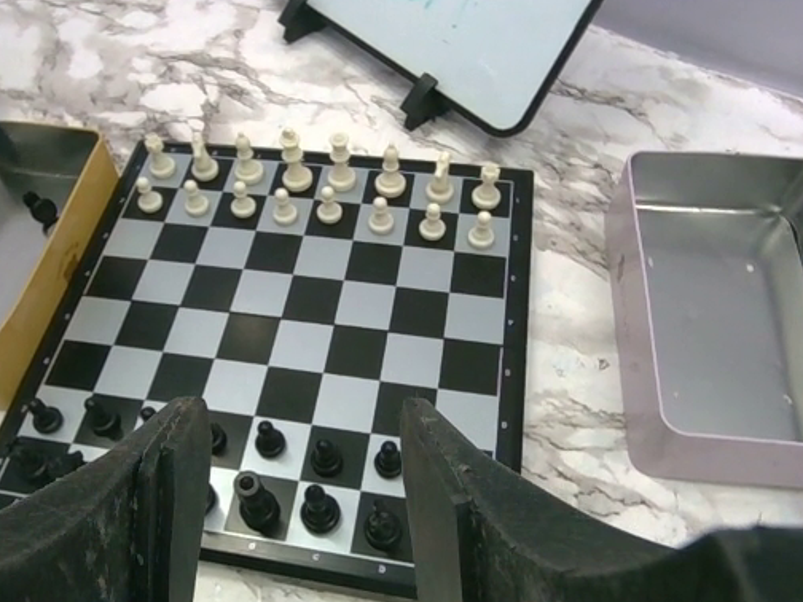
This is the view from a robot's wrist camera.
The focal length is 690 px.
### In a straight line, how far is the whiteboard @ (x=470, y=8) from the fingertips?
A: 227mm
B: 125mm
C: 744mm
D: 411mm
D: 411mm

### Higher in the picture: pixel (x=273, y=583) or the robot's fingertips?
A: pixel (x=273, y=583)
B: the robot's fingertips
B: the robot's fingertips

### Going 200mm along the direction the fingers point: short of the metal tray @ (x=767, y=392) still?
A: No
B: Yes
A: No

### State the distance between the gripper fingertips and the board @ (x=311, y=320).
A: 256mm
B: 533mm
A: 256mm

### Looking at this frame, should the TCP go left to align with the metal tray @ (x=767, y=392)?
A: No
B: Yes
A: No

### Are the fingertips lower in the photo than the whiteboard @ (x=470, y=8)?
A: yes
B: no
A: yes

